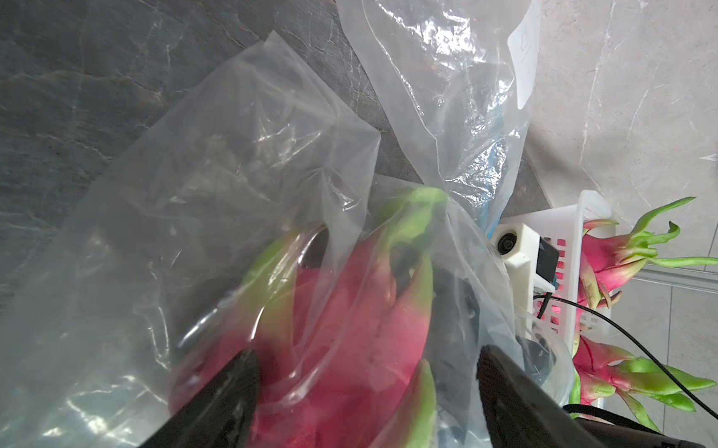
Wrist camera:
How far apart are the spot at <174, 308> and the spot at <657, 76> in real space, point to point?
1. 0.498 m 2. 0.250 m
1
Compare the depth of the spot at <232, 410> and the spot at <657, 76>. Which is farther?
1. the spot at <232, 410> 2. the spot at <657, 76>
2
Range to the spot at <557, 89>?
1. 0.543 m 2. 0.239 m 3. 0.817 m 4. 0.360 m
4
